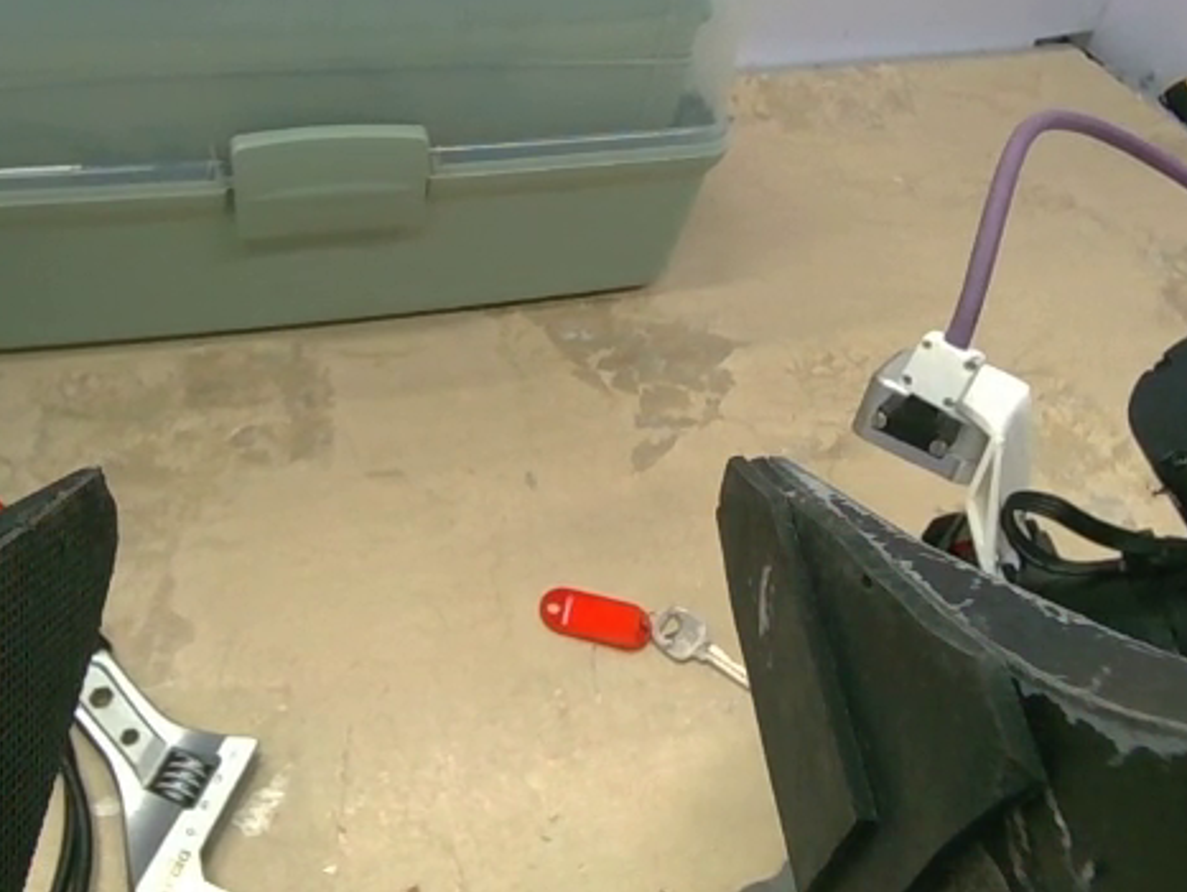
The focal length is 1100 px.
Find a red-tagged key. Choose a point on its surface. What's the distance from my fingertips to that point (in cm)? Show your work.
Where the fingertips would meet: pixel (435, 472), depth ~ 14.8 cm
Red-tagged key: pixel (584, 615), depth ~ 47.7 cm
Ahead = object depth - fingertip depth = 47.7 - 14.8 = 32.9 cm
Right of the fingertips ~ 4.8 cm
Down from the fingertips ~ 11.7 cm
Distance = sqrt(ahead**2 + right**2 + down**2) = sqrt(32.9**2 + 4.8**2 + 11.7**2) = 35.2 cm
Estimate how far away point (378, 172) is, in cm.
50.9
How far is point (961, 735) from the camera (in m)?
0.079
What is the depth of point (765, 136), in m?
0.789
